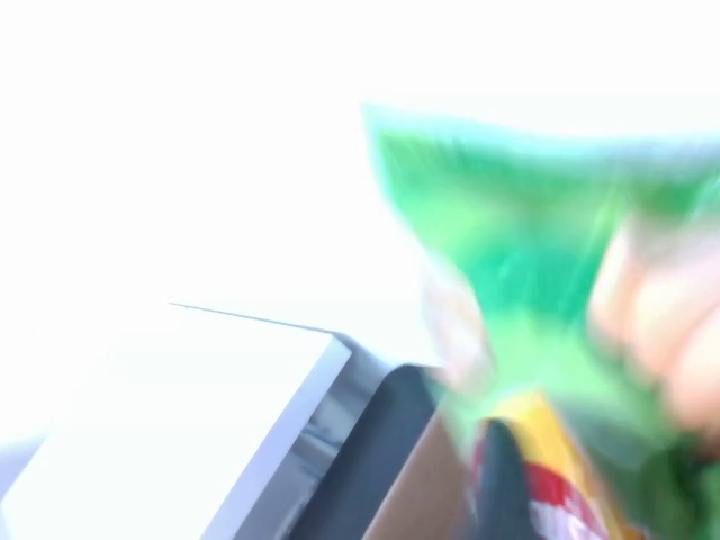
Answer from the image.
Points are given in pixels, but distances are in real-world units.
1. Distance from the spot at (218, 344) to the spot at (240, 475)? Round it. Write numbers in words.
twenty-two centimetres
2. What depth would a depth sensor at the camera report for the spot at (191, 437)? Round it. Write numbers in words.
seventy-eight centimetres
3. is the spot at (218, 344) closer than 60 centimetres to the camera
Yes or no?
no
4. Depth check: which is nearer the camera, the spot at (254, 491) or the spot at (300, 252)?
the spot at (300, 252)
5. depth from camera for the spot at (383, 394)
Round it. Write numbers in words.
sixty-nine centimetres
